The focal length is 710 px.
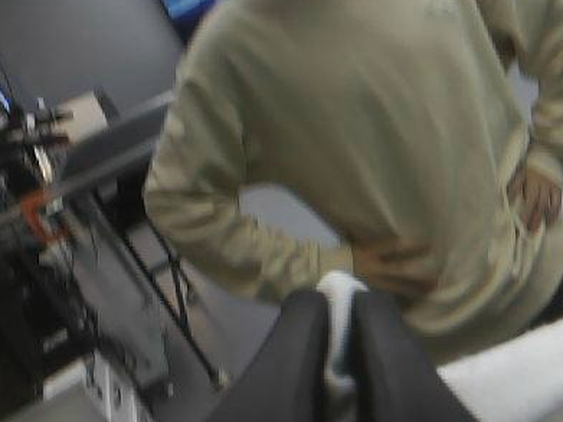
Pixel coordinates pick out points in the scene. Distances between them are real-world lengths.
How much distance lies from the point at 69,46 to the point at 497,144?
364.6cm

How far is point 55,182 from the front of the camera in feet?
7.966

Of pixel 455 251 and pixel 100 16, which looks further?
pixel 100 16

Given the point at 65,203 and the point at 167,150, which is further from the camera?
the point at 65,203

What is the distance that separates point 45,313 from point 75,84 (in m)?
2.196

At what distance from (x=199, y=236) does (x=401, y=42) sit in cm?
34.8

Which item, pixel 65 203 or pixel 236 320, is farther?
pixel 236 320

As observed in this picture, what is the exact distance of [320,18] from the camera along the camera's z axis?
0.838 meters

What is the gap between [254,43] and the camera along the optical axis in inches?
33.16

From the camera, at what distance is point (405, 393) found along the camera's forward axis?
0.278ft

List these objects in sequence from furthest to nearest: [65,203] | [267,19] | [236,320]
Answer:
[236,320]
[65,203]
[267,19]

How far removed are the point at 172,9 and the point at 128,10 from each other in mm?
247

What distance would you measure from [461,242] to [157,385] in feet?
7.628

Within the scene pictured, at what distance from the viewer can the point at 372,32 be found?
0.842 metres

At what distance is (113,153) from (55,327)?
585 mm

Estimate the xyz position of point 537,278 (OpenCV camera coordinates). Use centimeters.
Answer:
(35.7, 9.5, 98.0)

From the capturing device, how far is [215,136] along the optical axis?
885 millimetres

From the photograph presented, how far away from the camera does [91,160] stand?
2485 millimetres

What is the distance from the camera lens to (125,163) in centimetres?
228.8

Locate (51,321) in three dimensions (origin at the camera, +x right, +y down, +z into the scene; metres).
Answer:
(-0.722, 0.346, 2.368)

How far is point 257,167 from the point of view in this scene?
3.062ft

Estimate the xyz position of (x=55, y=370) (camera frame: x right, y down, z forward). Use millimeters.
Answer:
(-659, 465, 2215)

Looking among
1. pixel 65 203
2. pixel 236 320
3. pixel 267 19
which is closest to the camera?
pixel 267 19
